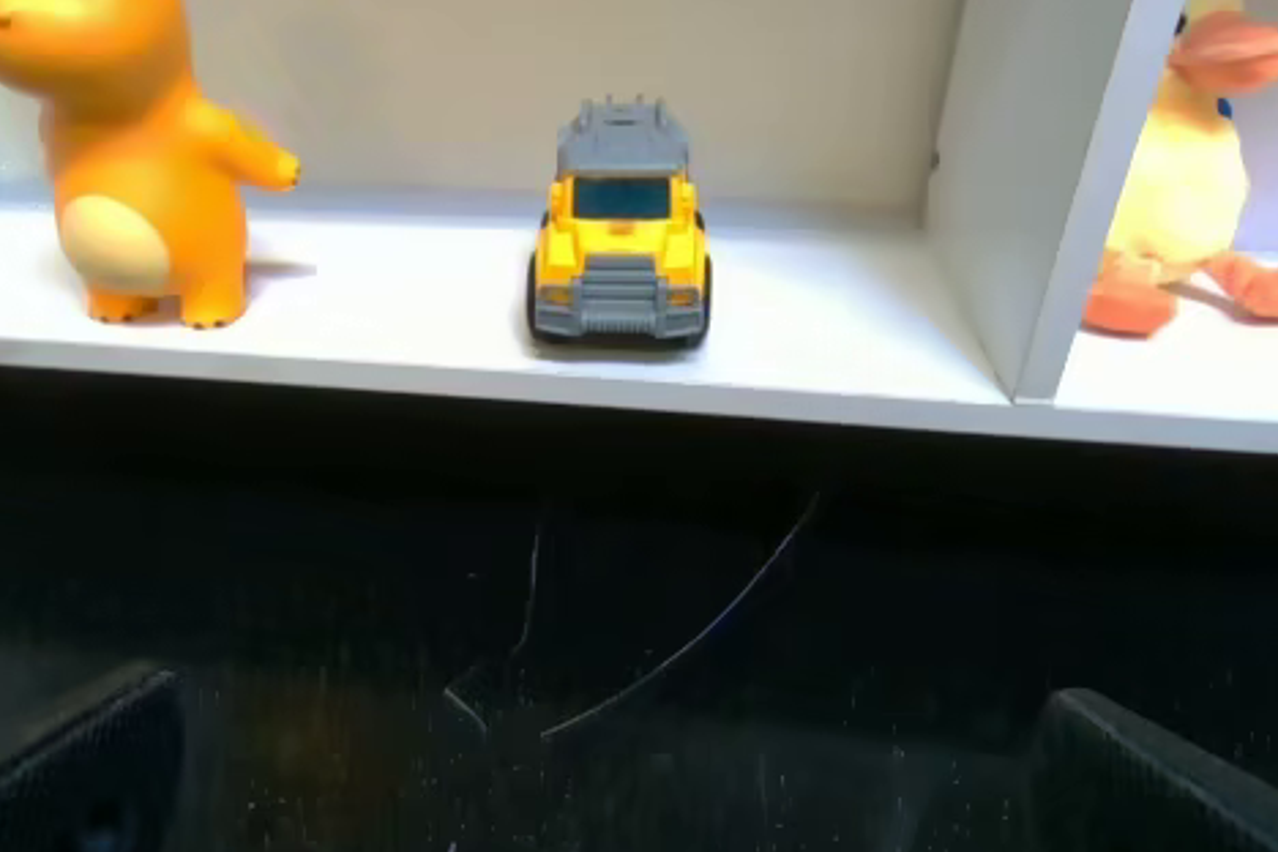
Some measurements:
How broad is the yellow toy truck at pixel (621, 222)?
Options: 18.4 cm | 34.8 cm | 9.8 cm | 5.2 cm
5.2 cm
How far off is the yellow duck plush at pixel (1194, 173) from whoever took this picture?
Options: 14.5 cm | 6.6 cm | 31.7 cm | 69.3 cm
31.7 cm
